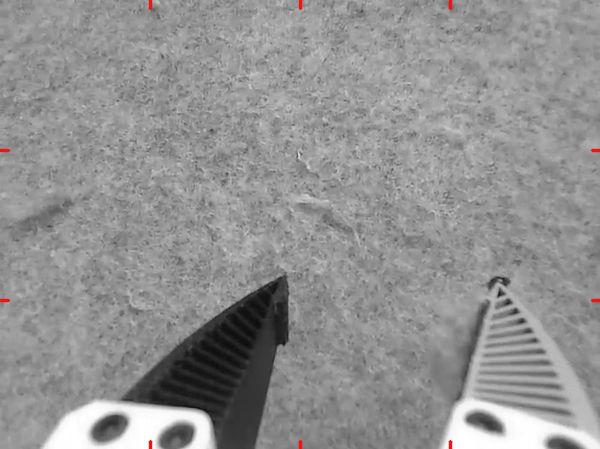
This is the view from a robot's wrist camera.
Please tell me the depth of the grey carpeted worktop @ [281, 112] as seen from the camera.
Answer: Approximately 16.9 cm.
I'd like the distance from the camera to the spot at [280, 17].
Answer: 17.9 cm, roughly.
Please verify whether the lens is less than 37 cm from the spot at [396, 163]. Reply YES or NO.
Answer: YES
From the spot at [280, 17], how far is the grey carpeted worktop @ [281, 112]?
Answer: Roughly 4.4 cm in a straight line.
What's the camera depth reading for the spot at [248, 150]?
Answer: Roughly 16.7 cm.
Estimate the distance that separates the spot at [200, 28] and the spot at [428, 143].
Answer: Looks like 10.9 cm.
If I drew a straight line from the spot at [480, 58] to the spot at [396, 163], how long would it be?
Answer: I get 5.3 cm.
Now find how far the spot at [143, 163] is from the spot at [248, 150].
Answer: My estimate is 4.4 cm.
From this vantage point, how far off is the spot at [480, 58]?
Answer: Approximately 16.4 cm.
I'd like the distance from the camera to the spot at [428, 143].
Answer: I'd say 15.9 cm.
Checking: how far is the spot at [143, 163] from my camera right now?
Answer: 17.2 cm or so.
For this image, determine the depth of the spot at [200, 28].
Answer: Approximately 18.3 cm.
